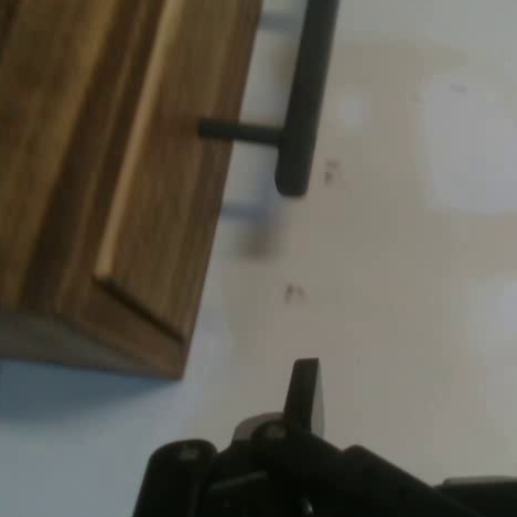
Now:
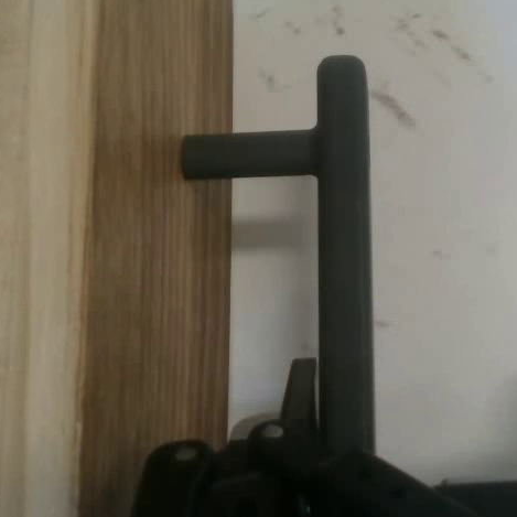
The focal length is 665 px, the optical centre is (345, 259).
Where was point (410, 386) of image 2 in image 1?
[479, 129]
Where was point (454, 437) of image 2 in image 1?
[503, 159]
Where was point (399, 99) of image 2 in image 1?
out of view
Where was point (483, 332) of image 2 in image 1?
out of view
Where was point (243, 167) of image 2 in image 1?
moved
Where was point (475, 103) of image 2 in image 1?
out of view
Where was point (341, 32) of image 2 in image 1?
out of view
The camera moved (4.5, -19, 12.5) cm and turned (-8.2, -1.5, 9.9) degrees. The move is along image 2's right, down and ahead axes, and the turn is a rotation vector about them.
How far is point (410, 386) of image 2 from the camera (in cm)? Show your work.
Same point in image 1: (479, 129)
Lens distortion: small
Corrected for the turn = (479, 129) rotated by (8.2, 1.5, -9.9) degrees = (469, 2)
Parallax in y = 2 - 386 = -384 px
Pixels from centre = 2 - 259 = -257 px
Depth = (focal length * move down - pixels from centre * move ahead) / parallax = (665 * (-19) - (-257) * 12.5) / (-384) = (-12635 - (-3212.5)) / (-384) = -9422.5 / (-384) = 24.5 cm
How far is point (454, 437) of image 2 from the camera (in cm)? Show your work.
Same point in image 1: (503, 159)
Lens distortion: small
Corrected for the turn = (503, 159) rotated by (8.2, 1.5, -9.9) degrees = (499, 30)
Parallax in y = 30 - 437 = -407 px
Pixels from centre = 30 - 259 = -229 px
Depth = (focal length * move down - pixels from centre * move ahead) / parallax = (665 * (-19) - (-229) * 12.5) / (-407) = (-12635 - (-2862.5)) / (-407) = -9772.5 / (-407) = 24.0 cm
